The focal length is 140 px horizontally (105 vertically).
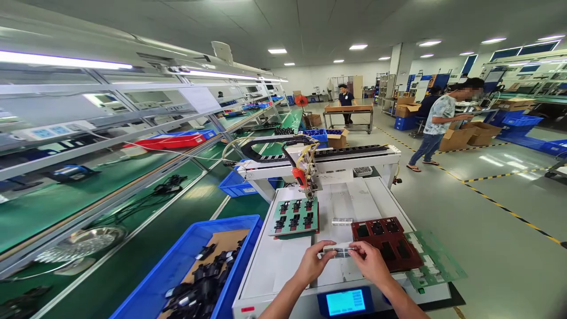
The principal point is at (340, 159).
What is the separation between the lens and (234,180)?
3.888ft

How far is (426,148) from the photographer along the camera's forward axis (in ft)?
6.72

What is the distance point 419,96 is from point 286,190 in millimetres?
4461

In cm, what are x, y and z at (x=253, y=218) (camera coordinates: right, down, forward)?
(-47.9, 42.8, 76.1)

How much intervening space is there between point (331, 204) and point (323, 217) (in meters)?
0.10

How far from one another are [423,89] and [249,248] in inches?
200.83

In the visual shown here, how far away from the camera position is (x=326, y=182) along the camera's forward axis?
0.91m

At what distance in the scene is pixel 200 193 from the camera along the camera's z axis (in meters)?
1.27

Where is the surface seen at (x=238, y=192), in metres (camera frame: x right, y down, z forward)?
(-0.836, 0.354, 1.138)

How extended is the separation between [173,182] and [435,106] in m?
3.05

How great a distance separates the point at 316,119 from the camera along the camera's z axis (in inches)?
179.10

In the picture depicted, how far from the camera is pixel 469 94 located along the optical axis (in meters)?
1.56

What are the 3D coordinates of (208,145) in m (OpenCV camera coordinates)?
(-1.026, -0.147, 1.076)

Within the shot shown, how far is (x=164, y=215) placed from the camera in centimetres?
108.9

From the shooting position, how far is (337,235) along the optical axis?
0.62m

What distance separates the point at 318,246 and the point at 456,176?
266.4 cm

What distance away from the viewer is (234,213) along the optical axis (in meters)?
1.05

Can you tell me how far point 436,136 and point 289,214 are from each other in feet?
7.33
